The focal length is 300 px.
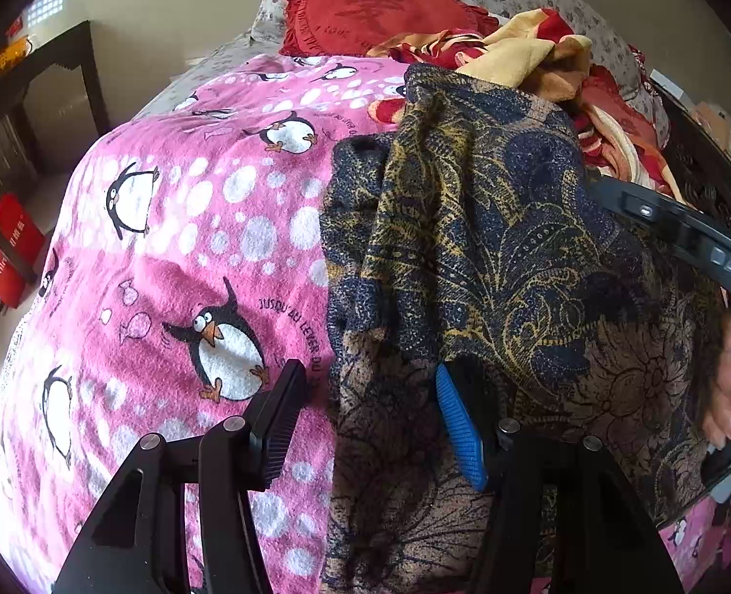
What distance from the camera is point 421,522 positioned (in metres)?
0.10

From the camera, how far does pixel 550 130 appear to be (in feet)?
0.38

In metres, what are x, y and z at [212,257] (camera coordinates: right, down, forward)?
(-0.076, -0.020, 0.134)

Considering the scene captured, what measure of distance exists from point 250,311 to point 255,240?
0.04 metres

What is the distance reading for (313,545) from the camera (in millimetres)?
93

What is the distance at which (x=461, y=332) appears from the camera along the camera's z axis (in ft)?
0.38

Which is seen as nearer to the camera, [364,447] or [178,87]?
[364,447]

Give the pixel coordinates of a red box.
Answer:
[12, 232]

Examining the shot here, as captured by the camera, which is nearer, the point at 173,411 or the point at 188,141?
the point at 173,411

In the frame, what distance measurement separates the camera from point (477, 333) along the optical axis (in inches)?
4.61

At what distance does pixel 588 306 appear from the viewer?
121 millimetres

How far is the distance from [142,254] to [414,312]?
0.15m

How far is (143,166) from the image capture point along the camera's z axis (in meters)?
0.14

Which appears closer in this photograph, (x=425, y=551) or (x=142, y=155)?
(x=425, y=551)

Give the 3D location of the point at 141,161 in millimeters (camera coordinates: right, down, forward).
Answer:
(-149, -90, 141)

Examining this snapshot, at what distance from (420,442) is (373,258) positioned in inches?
2.94

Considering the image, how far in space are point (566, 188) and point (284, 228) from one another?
0.14 m

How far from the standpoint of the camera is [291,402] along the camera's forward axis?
9.6 cm
